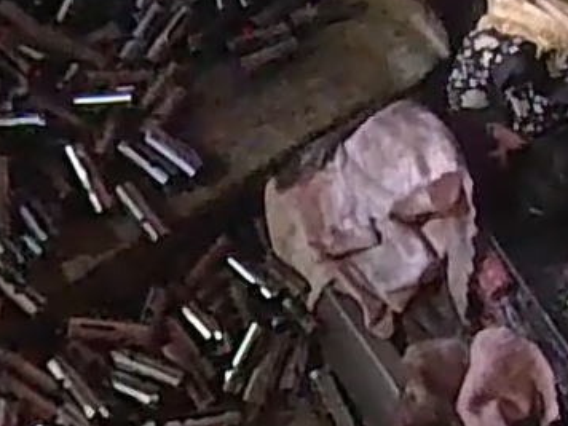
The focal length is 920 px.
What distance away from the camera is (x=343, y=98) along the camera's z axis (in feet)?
1.674

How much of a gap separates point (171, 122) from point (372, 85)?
111 mm

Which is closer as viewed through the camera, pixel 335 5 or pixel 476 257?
pixel 476 257

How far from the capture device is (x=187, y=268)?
48.8 cm

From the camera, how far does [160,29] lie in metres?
0.538

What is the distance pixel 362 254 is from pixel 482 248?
0.068 meters

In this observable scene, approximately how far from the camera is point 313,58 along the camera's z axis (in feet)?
1.745

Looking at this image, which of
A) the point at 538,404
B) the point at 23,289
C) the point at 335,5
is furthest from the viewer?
the point at 335,5

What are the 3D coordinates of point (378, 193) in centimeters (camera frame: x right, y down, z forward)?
(4.7, -1.0, 45.6)

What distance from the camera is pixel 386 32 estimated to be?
53.8cm

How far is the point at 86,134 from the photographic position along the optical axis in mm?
491

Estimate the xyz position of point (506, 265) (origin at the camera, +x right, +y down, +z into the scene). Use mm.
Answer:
(106, 25, 429)

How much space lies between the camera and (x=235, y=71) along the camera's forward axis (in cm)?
52.6

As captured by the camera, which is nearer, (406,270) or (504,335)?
(504,335)

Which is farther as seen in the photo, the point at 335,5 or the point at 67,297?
the point at 335,5

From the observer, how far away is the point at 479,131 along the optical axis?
47.6 centimetres

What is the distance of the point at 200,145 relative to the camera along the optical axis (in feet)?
1.626

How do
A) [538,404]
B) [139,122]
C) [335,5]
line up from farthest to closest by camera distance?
1. [335,5]
2. [139,122]
3. [538,404]

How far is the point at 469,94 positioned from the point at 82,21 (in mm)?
237

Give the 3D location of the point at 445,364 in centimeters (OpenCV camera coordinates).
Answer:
(7.4, 7.0, 41.6)

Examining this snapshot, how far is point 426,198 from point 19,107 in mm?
215

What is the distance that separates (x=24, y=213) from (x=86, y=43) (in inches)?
4.51

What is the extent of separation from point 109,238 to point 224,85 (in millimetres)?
109
